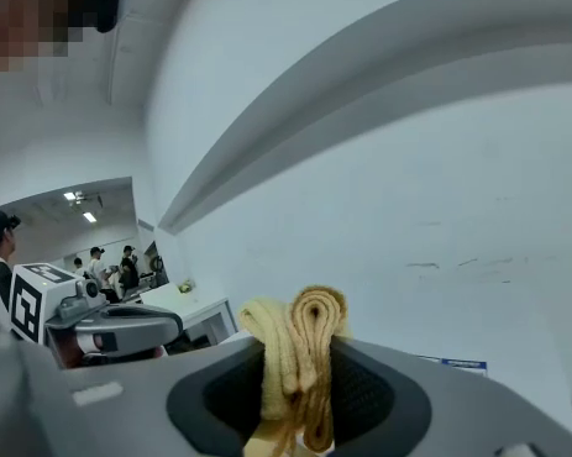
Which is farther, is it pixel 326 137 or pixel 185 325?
pixel 185 325

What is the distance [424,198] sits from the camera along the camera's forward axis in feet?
1.133

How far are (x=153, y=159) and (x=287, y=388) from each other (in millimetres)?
2068

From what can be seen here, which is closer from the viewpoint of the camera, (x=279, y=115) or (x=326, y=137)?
(x=326, y=137)

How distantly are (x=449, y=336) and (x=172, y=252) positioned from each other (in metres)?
2.369

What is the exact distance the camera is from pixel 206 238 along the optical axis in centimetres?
125.1

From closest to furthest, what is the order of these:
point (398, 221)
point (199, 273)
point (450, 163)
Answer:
point (450, 163) < point (398, 221) < point (199, 273)

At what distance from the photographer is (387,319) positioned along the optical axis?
43.6 cm

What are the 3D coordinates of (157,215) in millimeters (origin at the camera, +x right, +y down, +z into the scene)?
(-1319, -154, 1750)

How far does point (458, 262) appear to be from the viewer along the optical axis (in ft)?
0.989

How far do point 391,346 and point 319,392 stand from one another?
0.526m

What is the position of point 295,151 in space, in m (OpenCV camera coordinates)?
(0.029, -0.248, 0.583)

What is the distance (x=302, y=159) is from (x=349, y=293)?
1.433 ft

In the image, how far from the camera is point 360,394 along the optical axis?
58mm

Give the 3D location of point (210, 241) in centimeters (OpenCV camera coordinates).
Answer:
(-50.5, 8.1, 121.4)

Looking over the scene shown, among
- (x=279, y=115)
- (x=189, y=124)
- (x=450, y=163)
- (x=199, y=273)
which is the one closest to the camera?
(x=450, y=163)

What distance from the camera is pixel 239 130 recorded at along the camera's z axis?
24.00 inches

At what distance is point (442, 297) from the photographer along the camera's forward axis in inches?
12.91

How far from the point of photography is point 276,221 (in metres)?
0.706

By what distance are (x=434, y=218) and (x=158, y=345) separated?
50.2 cm

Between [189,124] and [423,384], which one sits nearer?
[423,384]

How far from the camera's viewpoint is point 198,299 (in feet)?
4.236

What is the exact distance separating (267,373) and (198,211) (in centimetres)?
136.9
